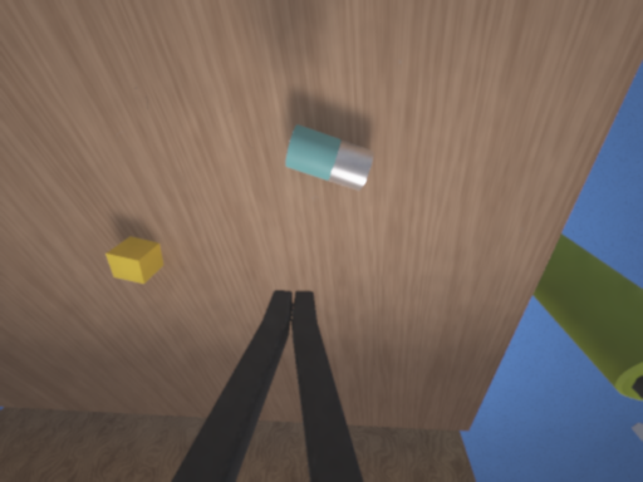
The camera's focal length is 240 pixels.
viewer distance to the block seen at 135,260 ... 19.7cm.
point 25,124 camera range ... 17.2cm.
point 63,72 camera distance ... 15.1cm.
